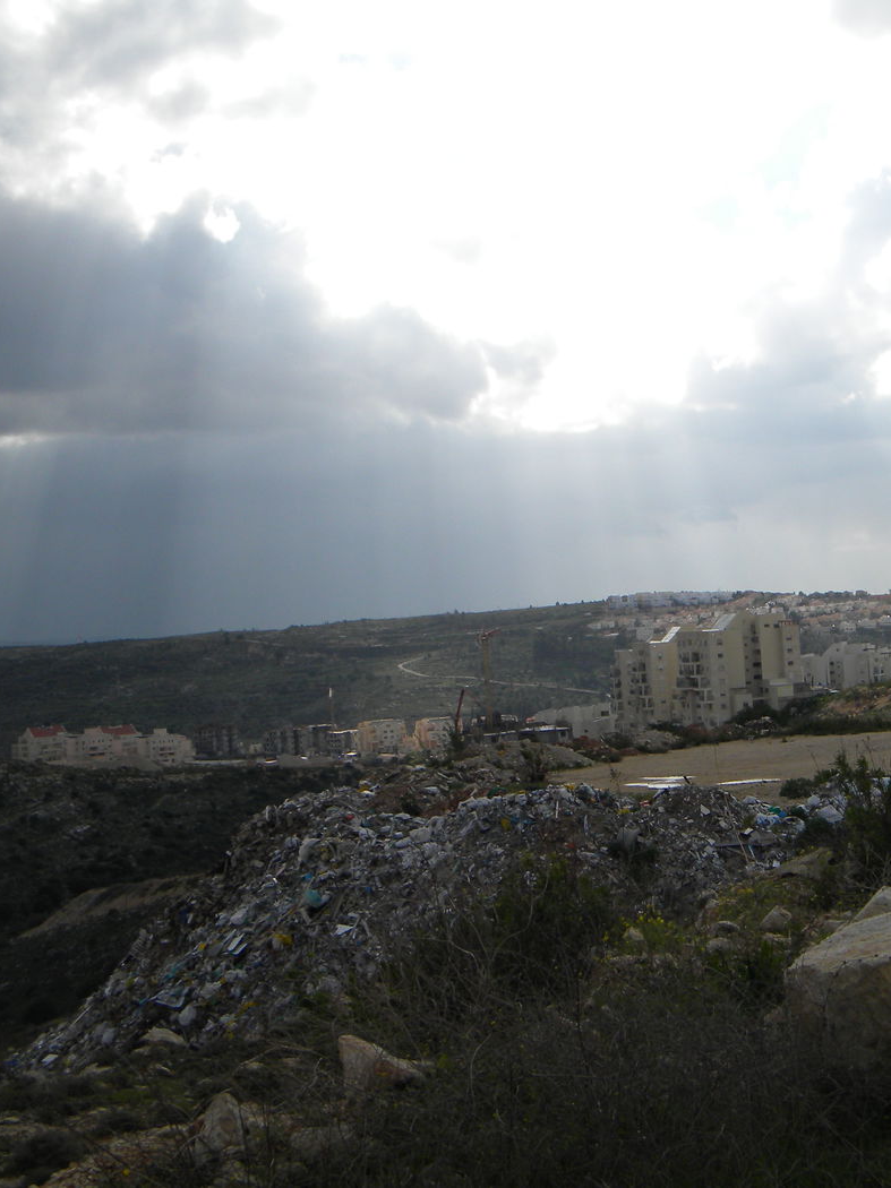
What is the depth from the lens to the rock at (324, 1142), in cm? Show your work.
Opposite edges: (291, 1152), (349, 1125)
True size parallel to the image plane: about 21.6 cm
Size in pixels = sqrt((349 - 291)^2 + (1152 - 1125)^2) = 64 px
Focal length: about 1870 px
Distance from the camera = focal length * true size / size in pixels = 1870 * 21.6 / 64 = 631.1 cm
